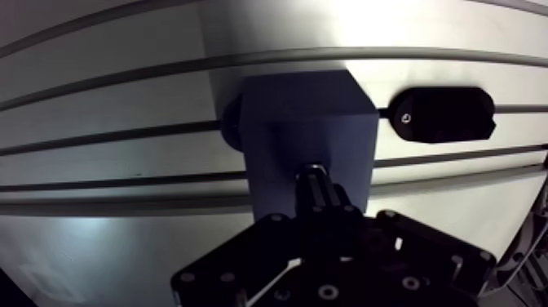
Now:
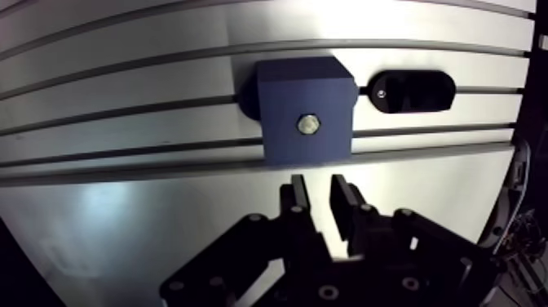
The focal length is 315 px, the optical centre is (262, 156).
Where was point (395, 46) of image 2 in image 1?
[426, 57]
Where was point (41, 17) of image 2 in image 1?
out of view
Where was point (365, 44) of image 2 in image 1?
[388, 53]
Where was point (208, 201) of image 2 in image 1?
[193, 240]
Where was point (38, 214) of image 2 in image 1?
[14, 242]
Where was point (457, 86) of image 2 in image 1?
[497, 106]
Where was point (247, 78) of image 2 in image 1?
[233, 100]
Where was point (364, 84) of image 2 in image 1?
[385, 105]
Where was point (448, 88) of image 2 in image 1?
[487, 111]
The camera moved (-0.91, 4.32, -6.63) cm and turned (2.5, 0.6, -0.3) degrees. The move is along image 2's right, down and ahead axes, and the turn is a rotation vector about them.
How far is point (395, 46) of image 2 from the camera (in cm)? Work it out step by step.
Same point in image 1: (426, 57)
Lens distortion: too large to triangulate
Depth ≈ 28.2 cm
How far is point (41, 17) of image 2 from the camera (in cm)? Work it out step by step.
Same point in image 1: out of view, so can't triangulate
Depth ≈ 24.9 cm
